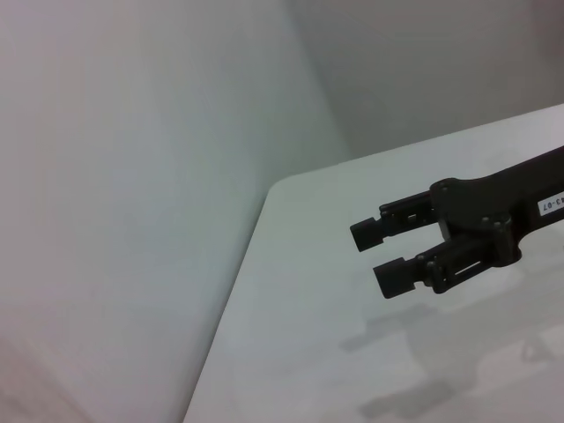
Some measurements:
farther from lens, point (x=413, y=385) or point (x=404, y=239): point (x=404, y=239)
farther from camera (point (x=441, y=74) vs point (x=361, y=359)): point (x=441, y=74)
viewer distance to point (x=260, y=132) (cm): 63
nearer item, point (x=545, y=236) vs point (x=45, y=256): point (x=45, y=256)
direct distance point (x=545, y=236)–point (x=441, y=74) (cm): 50
